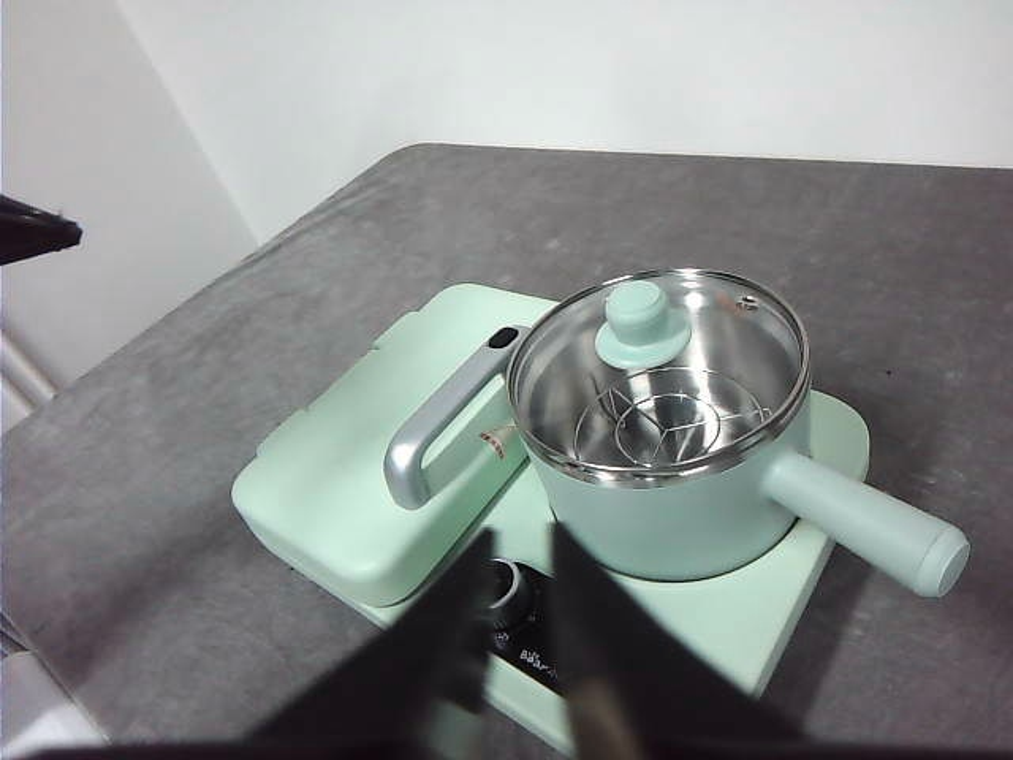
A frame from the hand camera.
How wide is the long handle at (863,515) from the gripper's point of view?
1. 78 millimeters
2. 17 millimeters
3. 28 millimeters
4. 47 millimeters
3
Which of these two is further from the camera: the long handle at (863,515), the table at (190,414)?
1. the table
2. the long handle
1
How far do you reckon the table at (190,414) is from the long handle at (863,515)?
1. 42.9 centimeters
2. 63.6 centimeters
2
